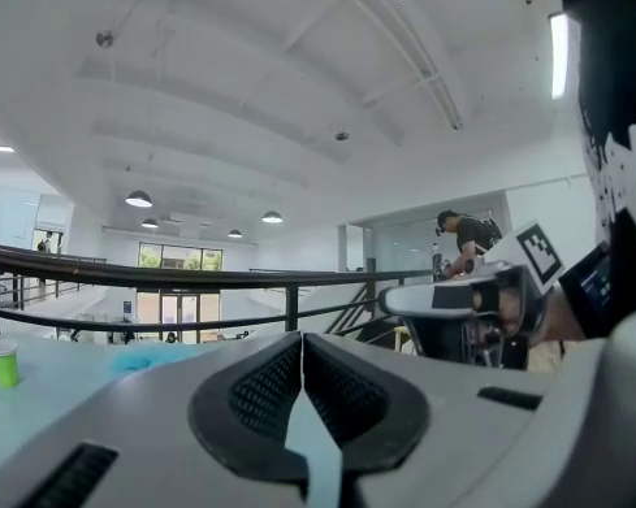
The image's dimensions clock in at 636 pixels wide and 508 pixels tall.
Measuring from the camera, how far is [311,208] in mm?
6498

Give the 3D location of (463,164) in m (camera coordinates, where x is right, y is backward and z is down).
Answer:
(2.927, -3.242, -1.728)

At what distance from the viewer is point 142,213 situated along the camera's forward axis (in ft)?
18.163

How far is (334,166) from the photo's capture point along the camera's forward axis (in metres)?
5.444

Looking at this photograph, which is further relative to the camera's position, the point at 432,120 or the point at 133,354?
the point at 432,120

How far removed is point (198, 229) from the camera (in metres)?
6.447

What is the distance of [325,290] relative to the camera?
379.5 cm

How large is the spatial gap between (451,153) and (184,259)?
859.0 cm

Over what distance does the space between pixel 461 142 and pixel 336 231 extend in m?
3.902

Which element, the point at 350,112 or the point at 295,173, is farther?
the point at 295,173

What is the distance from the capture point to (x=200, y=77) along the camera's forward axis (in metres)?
2.124

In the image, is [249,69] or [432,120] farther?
[432,120]

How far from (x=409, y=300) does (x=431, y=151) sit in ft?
15.662

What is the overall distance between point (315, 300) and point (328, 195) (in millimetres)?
3580

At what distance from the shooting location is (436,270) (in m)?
3.305

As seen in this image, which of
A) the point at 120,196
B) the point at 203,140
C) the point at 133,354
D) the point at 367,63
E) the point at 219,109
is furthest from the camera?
the point at 120,196

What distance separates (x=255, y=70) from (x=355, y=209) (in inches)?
156.84

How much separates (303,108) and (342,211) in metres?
3.029

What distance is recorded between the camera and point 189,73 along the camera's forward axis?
78.28 inches

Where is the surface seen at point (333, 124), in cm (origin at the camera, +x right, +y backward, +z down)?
(35.7, -356.5, -266.1)

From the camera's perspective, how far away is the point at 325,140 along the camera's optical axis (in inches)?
167.42

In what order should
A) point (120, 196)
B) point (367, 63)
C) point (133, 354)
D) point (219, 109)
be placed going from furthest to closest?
point (120, 196), point (219, 109), point (367, 63), point (133, 354)

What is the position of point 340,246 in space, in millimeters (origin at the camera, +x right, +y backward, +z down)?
(658, -5835, -228)
